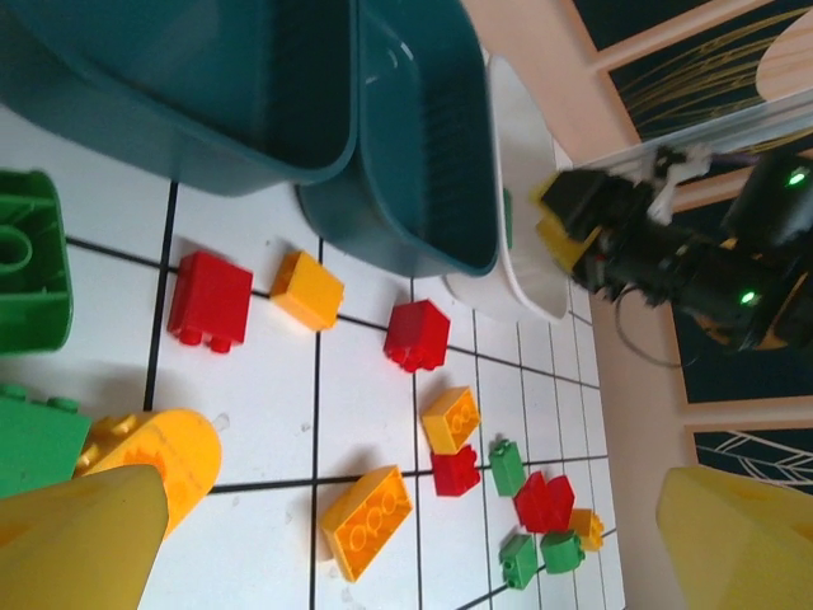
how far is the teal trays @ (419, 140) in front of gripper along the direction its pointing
38.8 centimetres.
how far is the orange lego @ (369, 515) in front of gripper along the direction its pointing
13.5 centimetres.
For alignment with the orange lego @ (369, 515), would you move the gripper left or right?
Should be left.
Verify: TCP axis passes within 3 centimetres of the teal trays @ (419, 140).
yes
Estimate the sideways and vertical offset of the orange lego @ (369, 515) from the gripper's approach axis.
The gripper should go 2.2 centimetres to the left and 16.2 centimetres down.
